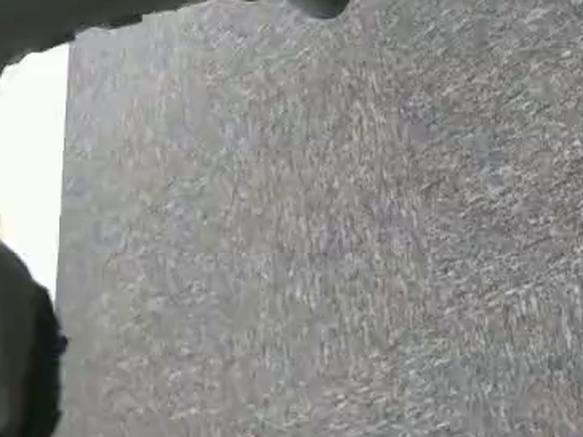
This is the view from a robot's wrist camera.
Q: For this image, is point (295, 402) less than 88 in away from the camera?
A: yes
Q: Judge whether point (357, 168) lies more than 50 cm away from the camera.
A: yes
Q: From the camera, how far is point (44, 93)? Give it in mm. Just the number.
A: 1896
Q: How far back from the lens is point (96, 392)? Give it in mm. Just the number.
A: 1520
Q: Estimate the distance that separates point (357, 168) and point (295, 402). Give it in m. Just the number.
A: 0.334
